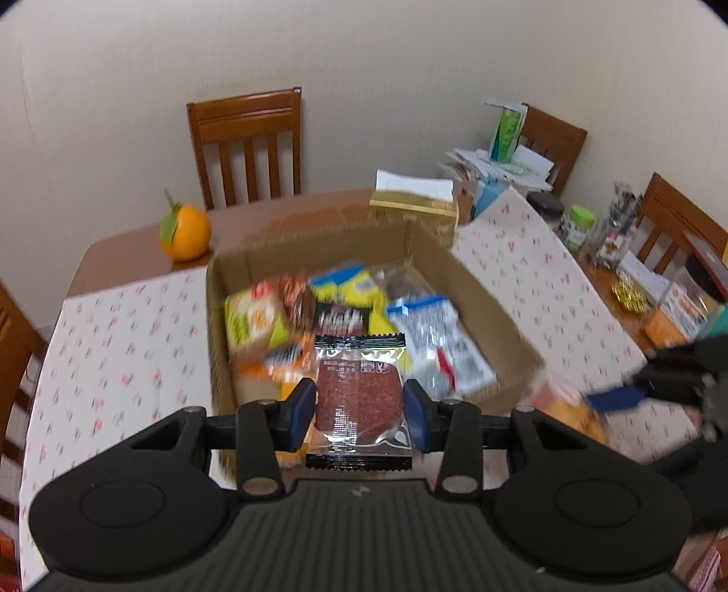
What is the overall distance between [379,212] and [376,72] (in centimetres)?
88.1

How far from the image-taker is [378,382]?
154 mm

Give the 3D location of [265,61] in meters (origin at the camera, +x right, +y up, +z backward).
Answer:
(-0.308, 0.799, -0.866)

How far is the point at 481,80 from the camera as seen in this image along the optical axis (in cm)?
111.8

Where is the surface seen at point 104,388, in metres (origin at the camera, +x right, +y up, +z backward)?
(-0.278, -0.089, -0.284)

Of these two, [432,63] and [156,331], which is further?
[432,63]

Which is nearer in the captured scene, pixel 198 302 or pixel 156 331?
pixel 156 331

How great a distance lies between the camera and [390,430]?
13.9 cm

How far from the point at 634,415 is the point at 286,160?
118.5cm

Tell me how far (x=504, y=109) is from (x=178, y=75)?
1.14 m

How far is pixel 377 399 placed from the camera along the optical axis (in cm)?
14.8

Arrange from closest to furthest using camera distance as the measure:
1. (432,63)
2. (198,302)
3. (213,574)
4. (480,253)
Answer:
(213,574), (198,302), (480,253), (432,63)

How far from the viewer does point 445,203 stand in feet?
1.57

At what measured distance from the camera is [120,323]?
351 mm

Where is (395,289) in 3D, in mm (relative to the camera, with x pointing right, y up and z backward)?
(39, 18, -374)

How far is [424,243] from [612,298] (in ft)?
1.10

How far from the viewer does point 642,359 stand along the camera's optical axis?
0.34 m

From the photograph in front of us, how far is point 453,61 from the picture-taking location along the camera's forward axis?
1.04 m

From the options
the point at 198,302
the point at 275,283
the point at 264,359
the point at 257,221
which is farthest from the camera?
the point at 257,221

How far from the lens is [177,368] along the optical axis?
31.4cm

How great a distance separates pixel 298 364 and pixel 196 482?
9.17 inches

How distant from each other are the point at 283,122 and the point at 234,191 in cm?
29.3

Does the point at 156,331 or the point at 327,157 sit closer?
the point at 156,331
